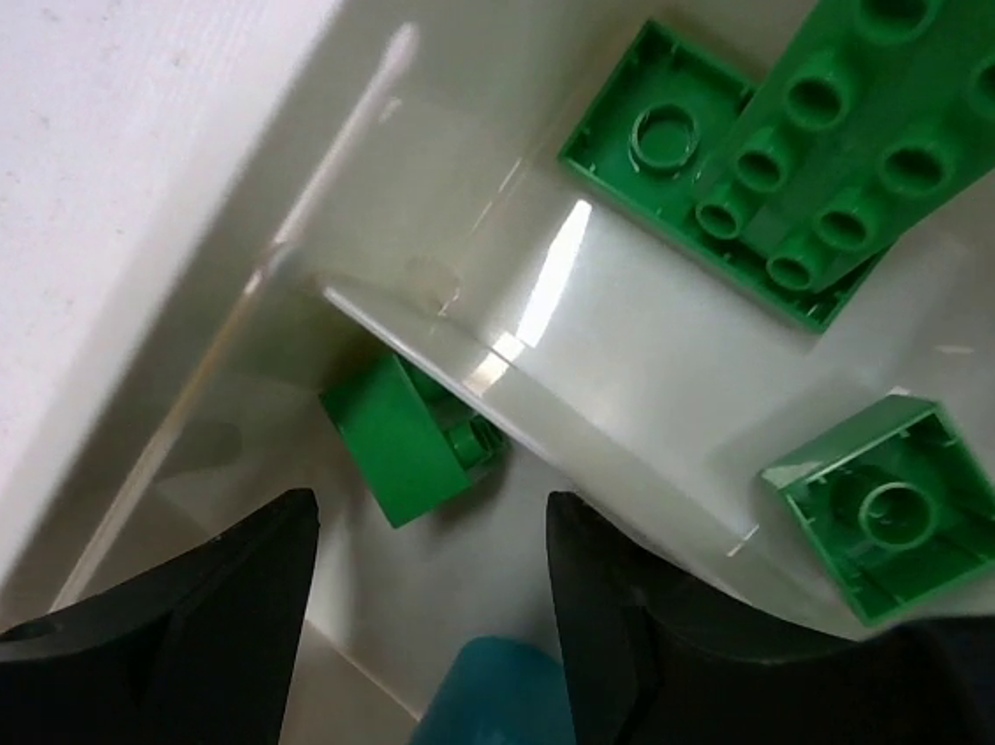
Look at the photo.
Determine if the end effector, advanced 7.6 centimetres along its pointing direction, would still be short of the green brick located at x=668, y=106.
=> No
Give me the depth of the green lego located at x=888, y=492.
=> Somewhere near 13.1 centimetres.
